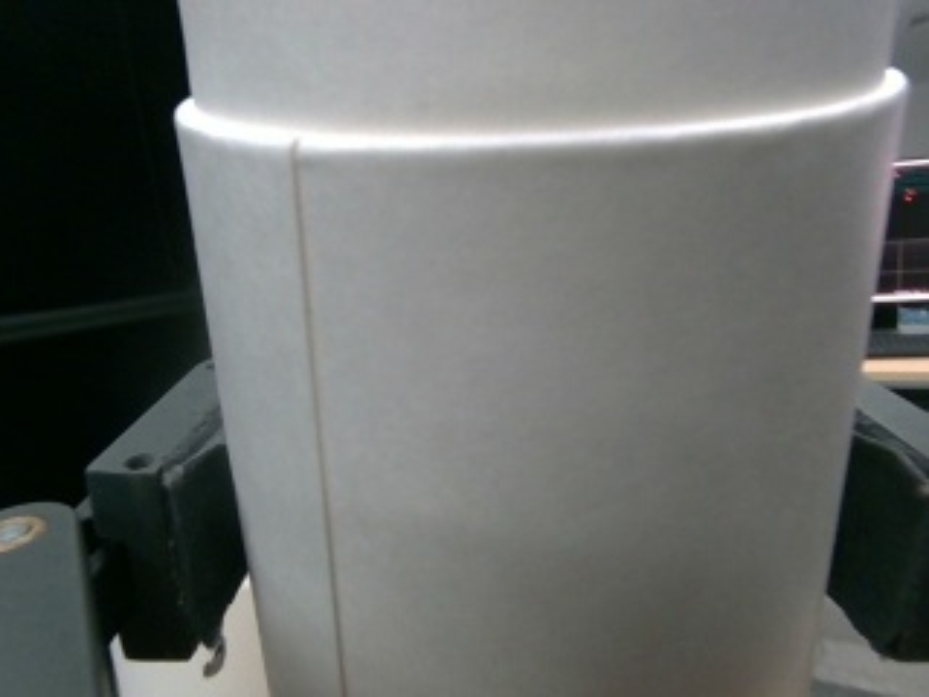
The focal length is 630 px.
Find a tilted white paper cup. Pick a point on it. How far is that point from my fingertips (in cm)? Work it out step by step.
Where the fingertips would meet: pixel (512, 384), depth ≈ 11.2 cm
Tilted white paper cup: pixel (547, 361), depth ≈ 4.6 cm
Forward = object depth - fingertip depth = 4.6 - 11.2 = -6.6 cm
Right of the fingertips ≈ -0.3 cm
Down from the fingertips ≈ -0.6 cm
Total distance = sqrt(forward^2 + right^2 + down^2) = sqrt((-6.6)^2 + (-0.3)^2 + (-0.6)^2) = 6.6 cm
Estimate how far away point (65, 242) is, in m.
1.059
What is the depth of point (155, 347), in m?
1.218
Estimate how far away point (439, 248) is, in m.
0.044
